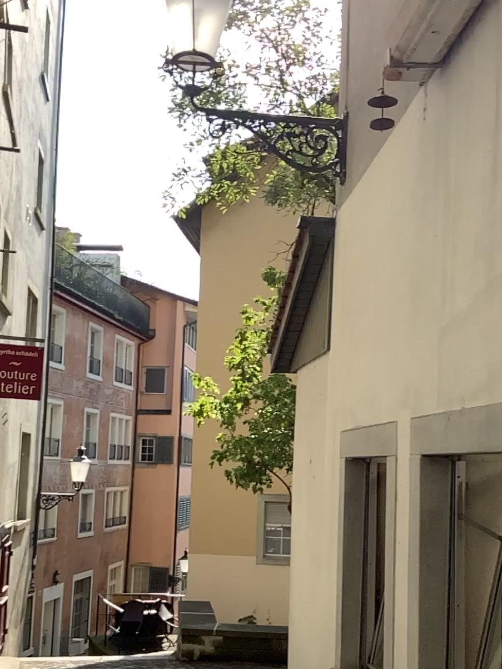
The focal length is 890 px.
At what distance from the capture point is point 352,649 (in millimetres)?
4869

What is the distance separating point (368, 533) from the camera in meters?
4.82

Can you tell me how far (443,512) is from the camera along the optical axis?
3597 mm

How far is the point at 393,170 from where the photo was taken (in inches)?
167

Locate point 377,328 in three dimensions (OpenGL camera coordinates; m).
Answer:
(0.61, 0.03, -4.33)

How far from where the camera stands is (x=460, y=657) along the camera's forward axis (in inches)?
137

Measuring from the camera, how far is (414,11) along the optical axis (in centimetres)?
323

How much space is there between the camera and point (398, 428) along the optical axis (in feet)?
12.5

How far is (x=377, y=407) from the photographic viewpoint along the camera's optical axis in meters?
4.17

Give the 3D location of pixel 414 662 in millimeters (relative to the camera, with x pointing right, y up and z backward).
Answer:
(657, -1314, -3488)

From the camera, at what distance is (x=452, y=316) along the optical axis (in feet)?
10.6

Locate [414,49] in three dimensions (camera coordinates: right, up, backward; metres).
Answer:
(0.60, 1.05, -3.34)
